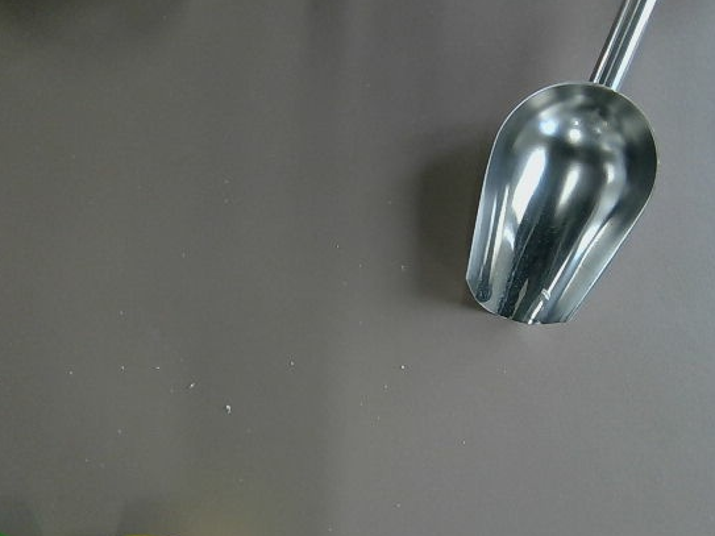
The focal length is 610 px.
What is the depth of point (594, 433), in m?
0.388
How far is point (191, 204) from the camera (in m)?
0.390
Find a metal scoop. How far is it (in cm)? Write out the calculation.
Pixel: (574, 157)
Edges: (508, 116), (654, 150)
Size in the image = √((654 - 508)² + (150 - 116)²) = 150 px
Physical size ≈ 8.6 cm
Distance = focal length × physical size / size in the image = 610 × 8.6 / 150 = 35.0 cm
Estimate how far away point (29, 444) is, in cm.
38.4
